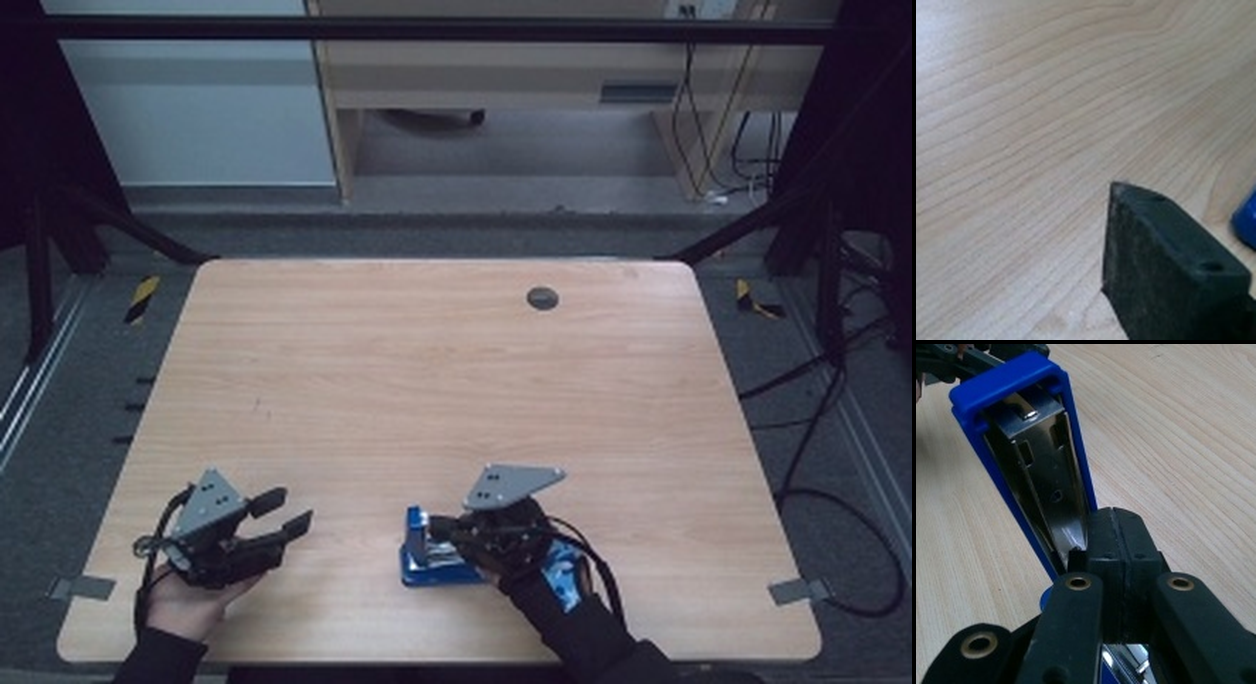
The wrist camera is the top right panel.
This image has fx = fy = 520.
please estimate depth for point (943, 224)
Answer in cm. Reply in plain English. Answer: Looking through the camera, point (943, 224) is about 18.3 centimeters away.
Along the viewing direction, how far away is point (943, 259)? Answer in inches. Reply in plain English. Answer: The depth of point (943, 259) is 6.8 inches.
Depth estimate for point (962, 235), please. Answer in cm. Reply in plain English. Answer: Measured from the camera, point (962, 235) is 18.1 centimeters away.
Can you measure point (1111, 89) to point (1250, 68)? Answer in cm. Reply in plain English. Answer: The vector from point (1111, 89) to point (1250, 68) has a length of 8.3 centimeters.
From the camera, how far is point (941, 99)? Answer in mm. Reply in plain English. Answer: In this image, the depth of point (941, 99) is roughly 228 millimeters.
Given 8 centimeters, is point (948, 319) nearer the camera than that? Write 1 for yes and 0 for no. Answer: 0
